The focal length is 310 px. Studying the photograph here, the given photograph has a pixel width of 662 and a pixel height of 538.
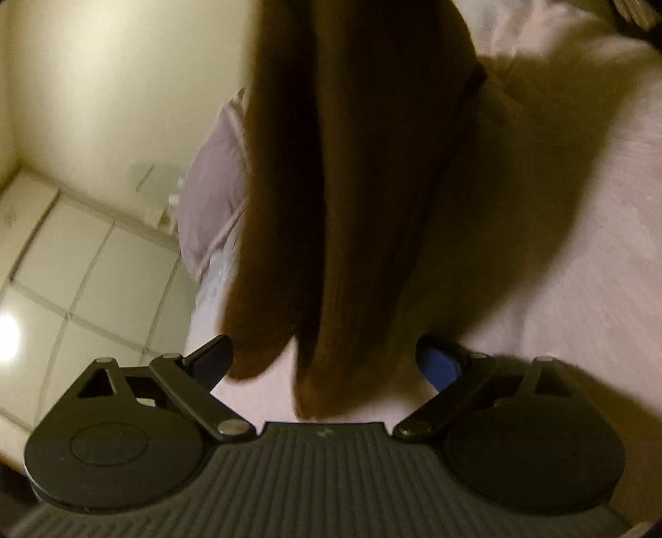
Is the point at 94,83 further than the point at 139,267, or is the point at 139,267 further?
the point at 139,267

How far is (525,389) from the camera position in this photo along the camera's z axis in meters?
0.07

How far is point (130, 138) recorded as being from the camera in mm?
1448

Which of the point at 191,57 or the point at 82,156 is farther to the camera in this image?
the point at 82,156

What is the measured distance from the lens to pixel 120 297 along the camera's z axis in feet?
6.20

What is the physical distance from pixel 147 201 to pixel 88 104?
0.84m

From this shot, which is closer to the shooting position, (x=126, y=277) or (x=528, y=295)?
(x=528, y=295)

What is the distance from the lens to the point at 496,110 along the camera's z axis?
0.486 feet

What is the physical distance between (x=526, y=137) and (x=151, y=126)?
1.79 metres

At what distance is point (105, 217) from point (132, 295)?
0.72 metres

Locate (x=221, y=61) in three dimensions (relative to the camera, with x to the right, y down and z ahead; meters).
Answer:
(-0.465, -0.906, 1.098)

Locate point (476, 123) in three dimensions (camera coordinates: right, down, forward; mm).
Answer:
(90, -85, 157)

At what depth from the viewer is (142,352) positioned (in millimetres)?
1830

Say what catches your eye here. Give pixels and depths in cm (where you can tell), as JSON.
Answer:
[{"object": "folded brown knit garment", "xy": [352, 166]}, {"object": "pink bedspread", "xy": [600, 248]}, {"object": "mauve pillow", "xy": [207, 199], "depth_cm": 99.0}]

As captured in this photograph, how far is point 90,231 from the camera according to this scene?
1.92 metres

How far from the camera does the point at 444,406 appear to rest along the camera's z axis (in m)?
0.07

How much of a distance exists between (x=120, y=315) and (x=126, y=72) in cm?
159.2

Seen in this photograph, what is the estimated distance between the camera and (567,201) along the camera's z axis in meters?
0.10
